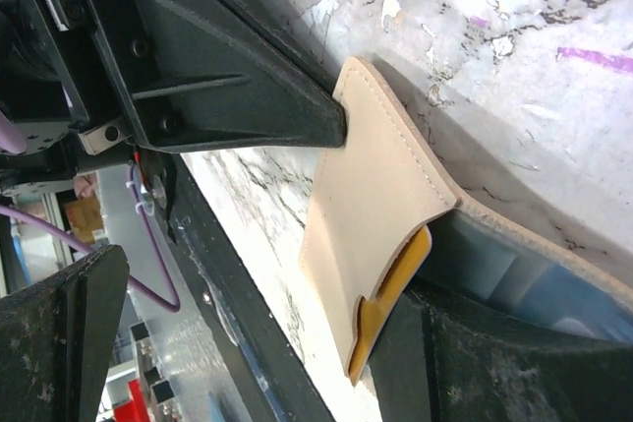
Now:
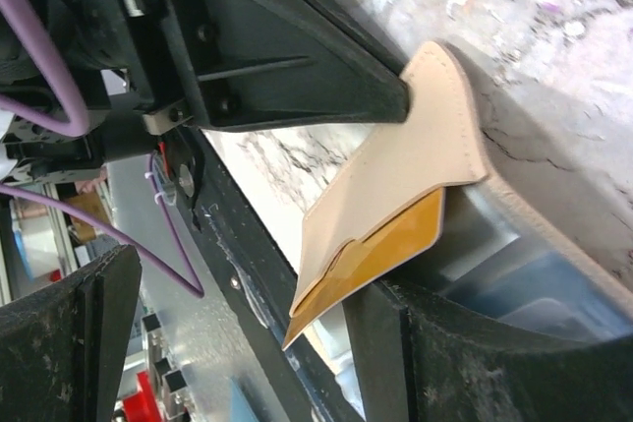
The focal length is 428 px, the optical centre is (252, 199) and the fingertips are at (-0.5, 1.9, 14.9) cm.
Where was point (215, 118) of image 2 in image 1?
[154, 137]
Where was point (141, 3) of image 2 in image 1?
[64, 17]
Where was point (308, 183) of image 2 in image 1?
[265, 200]
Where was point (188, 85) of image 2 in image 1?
[124, 102]
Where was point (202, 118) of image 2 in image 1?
[141, 137]
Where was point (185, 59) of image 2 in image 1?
[118, 76]
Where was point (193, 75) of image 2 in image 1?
[127, 92]
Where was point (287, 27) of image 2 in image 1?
[218, 44]
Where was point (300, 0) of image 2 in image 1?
[232, 15]
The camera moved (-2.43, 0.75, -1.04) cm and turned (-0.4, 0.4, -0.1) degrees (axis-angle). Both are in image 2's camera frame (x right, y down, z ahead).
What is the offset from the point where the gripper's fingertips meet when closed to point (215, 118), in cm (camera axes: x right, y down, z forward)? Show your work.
In image 1: (154, 137)
Lens distortion: small
Without the rotation = (154, 137) rotated by (0.4, -0.4, 0.1) degrees = (151, 134)
Shift in x = 151 − 215 = -64 px
Pixels from centre = 151 − 252 = -101 px
Depth = (focal length × move right − pixels from centre × move ahead) / shift = (428 × (-2.43) − (-101) × (-1.04)) / (-64) = (-1040.04 − 105.04) / (-64) = -1145.08 / (-64) = 17.9 cm
Right of the camera = (x − centre x) × depth / focal length = (215 − 252) × 17.9 / 428 = -1.5 cm
Down from the camera = (y − centre y) × depth / focal length = (118 − 199) × 17.9 / 428 = -3.4 cm
Offset = (right, down, depth) − fingertips = (-1.5, -3.4, 17.9) − (-0.5, 1.9, 14.9) = (-1.0, -5.3, 3.0) cm
Would the fingertips close on that exact spot? no
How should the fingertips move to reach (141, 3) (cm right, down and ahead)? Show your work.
In image 1: (64, 17)
Lens distortion: small
Without the rotation = (64, 17) rotated by (0.4, -0.4, 0.1) degrees = (60, 13)
Shift in x = 60 − 141 = -81 px
Pixels from centre = 60 − 252 = -192 px
Depth = (focal length × move right − pixels from centre × move ahead) / shift = (428 × (-2.43) − (-192) × (-1.04)) / (-81) = (-1040.04 − 199.68) / (-81) = -1239.72 / (-81) = 15.3 cm
Right of the camera = (x − centre x) × depth / focal length = (141 − 252) × 15.3 / 428 = -4.0 cm
Down from the camera = (y − centre y) × depth / focal length = (3 − 199) × 15.3 / 428 = -7.0 cm
Offset = (right, down, depth) − fingertips = (-4.0, -7.0, 15.3) − (-0.5, 1.9, 14.9) = (-3.5, -8.9, 0.4) cm
Would the fingertips close on that exact spot? no
